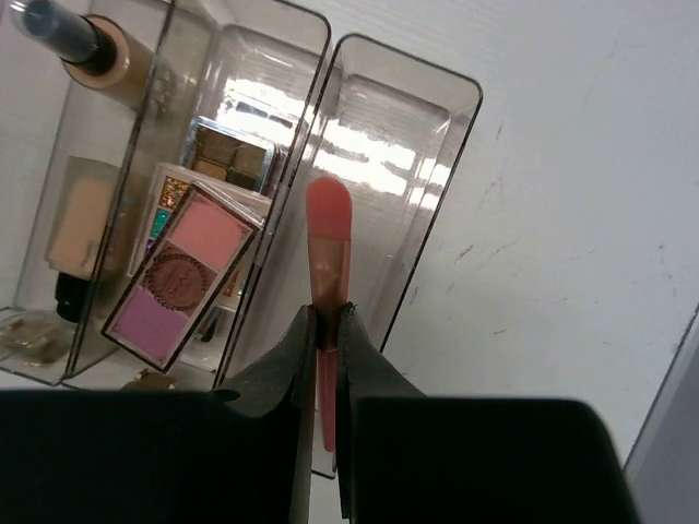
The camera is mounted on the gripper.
What is the distance between the camera and the spot at x=678, y=33? Measure in mm. No need to be exact. Just the number.
265

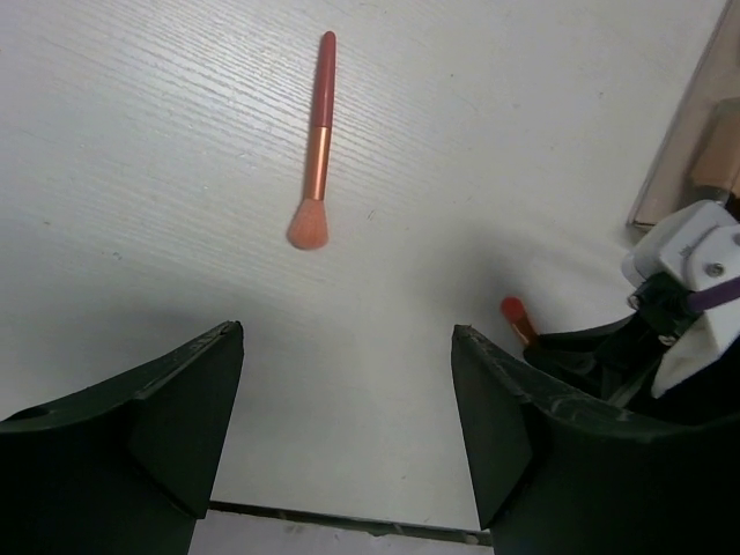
What is the distance between the camera and the spot at x=724, y=274? Measure in mm. No need to be exact. Just the number.
174

